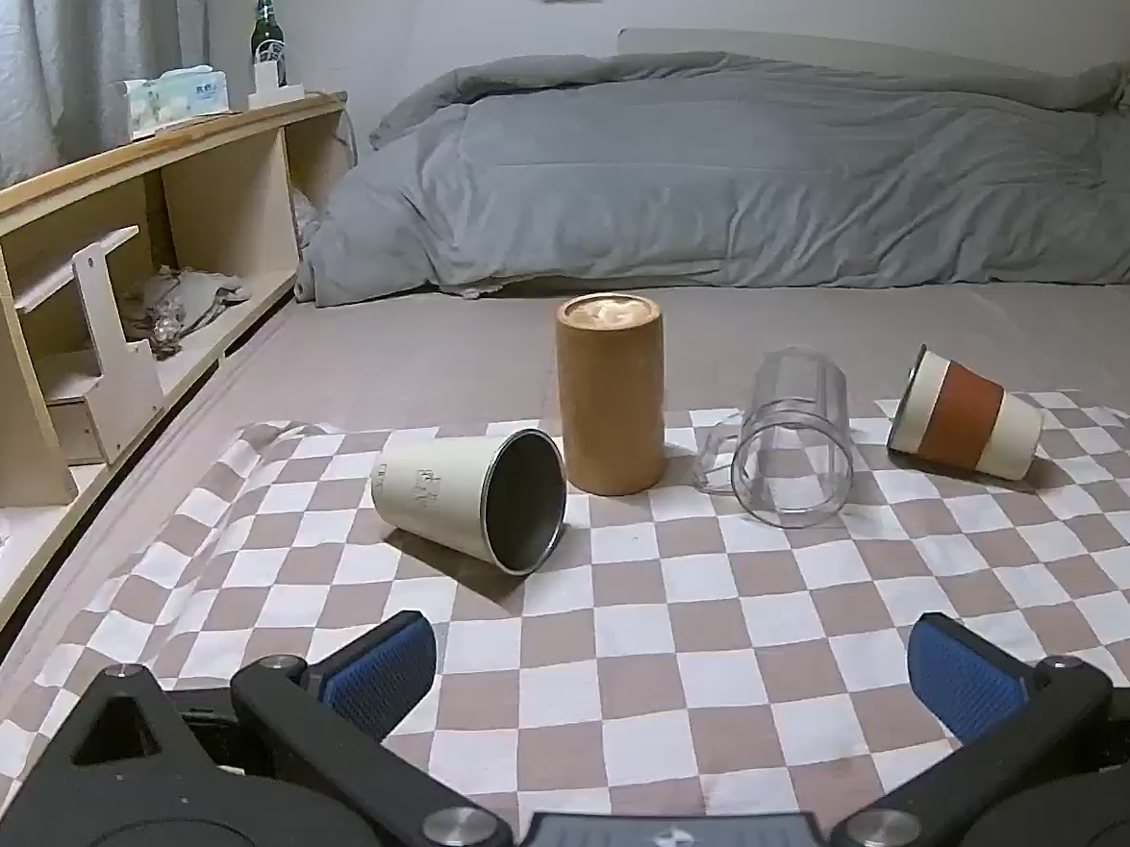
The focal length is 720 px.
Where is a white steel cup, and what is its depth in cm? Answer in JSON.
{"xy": [424, 476], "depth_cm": 39.9}
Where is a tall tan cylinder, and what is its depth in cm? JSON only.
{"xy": [606, 333], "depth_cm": 43.0}
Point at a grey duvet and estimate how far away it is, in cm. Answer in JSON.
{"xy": [681, 167], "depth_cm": 108.2}
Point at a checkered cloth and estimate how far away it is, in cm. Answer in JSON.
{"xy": [691, 658], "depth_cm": 35.7}
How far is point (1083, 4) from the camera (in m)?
1.27
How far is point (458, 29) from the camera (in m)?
1.21
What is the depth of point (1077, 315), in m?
1.02
